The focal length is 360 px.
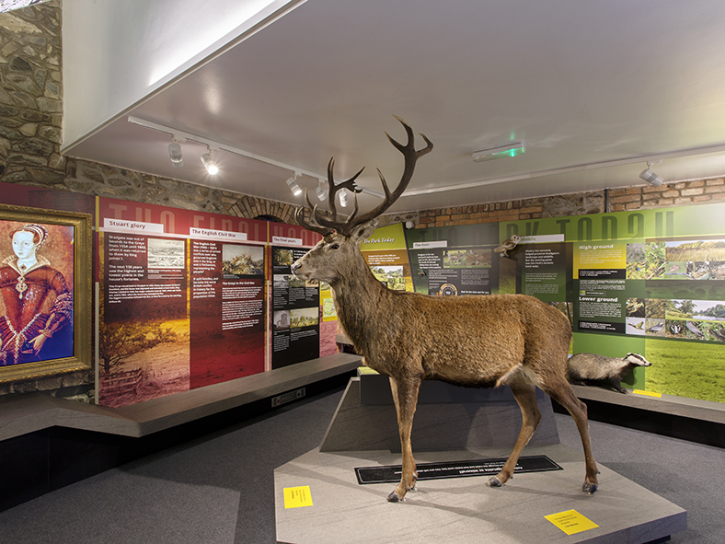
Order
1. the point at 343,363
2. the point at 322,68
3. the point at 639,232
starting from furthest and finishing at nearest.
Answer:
1. the point at 343,363
2. the point at 639,232
3. the point at 322,68

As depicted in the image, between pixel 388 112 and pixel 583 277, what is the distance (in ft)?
11.4

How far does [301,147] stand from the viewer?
3.00 m

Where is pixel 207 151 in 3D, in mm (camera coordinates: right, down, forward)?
(-1317, -1021, 2985)

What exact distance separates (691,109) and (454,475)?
277cm

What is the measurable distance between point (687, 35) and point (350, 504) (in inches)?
110

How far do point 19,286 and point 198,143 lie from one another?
5.76 ft

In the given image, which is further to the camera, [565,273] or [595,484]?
[565,273]

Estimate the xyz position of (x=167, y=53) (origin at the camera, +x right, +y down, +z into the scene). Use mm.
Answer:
(-1077, -1204, 1940)

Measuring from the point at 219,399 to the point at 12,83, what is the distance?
10.2 ft

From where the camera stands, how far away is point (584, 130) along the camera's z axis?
267 centimetres

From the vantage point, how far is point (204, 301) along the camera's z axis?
13.1 feet

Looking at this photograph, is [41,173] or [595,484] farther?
[41,173]

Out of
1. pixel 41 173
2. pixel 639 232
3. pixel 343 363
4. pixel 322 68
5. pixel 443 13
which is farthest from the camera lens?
pixel 343 363

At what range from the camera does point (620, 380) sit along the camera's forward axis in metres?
4.03

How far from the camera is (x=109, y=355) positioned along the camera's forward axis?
3.21 metres

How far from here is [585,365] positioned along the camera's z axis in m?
4.19

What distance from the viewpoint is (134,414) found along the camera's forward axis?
298 centimetres

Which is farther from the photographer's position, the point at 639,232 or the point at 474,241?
the point at 474,241

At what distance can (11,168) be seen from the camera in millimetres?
2683

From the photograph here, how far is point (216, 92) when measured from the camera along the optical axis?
206 cm

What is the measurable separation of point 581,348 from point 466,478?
118 inches

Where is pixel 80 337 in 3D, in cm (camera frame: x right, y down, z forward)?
(-243, 56, 300)
